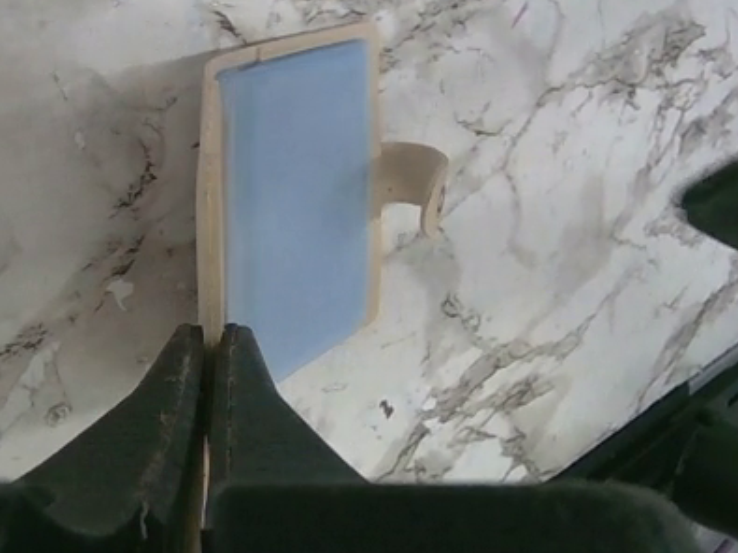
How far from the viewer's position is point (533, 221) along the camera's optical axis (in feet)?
1.15

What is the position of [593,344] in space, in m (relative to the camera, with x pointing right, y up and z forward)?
(0.109, -0.033, 0.421)

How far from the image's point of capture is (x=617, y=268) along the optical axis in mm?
416

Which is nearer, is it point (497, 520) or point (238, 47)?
point (497, 520)

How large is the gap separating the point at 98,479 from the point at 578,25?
0.31 metres

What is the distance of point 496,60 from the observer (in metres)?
0.30

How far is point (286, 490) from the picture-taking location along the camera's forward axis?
34 mm

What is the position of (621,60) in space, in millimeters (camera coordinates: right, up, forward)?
(108, 94, 366)

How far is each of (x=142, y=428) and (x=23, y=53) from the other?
12.4 centimetres

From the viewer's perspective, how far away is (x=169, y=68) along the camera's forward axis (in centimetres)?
20.7

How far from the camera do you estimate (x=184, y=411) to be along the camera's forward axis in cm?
9.9

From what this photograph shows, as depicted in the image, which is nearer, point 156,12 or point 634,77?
point 156,12

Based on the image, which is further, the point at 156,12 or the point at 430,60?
the point at 430,60

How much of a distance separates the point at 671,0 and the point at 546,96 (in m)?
0.10

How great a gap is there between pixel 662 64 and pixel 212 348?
326mm

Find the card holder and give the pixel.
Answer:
(296, 184)

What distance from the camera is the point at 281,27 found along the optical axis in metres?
0.23

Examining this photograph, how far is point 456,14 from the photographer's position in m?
0.28
